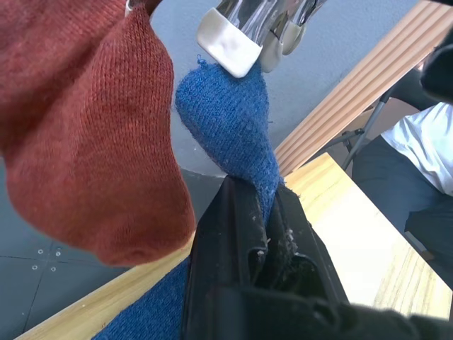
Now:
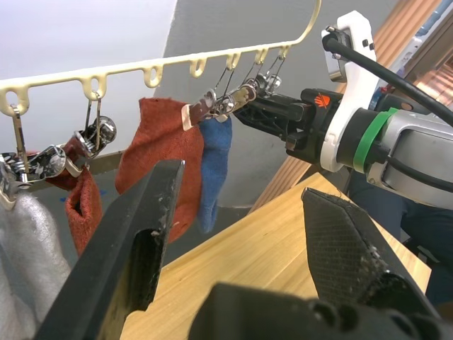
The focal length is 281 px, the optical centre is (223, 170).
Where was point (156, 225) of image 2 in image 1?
on the gripper
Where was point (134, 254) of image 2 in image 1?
on the gripper
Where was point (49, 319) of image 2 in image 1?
on the gripper
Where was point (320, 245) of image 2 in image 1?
on the gripper
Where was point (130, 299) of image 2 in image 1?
on the gripper
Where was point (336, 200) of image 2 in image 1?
on the gripper
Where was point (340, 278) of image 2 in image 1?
on the gripper
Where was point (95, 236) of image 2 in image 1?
on the gripper
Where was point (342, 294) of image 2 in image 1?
on the gripper
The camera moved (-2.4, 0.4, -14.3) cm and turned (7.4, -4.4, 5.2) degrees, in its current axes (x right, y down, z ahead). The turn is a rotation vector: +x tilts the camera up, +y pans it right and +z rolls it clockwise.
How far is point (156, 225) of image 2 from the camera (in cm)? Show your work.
In image 1: it moves with the camera, so can't triangulate
Estimated depth: about 6.3 cm
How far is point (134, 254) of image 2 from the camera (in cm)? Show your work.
In image 1: it moves with the camera, so can't triangulate
Estimated depth: about 6.2 cm
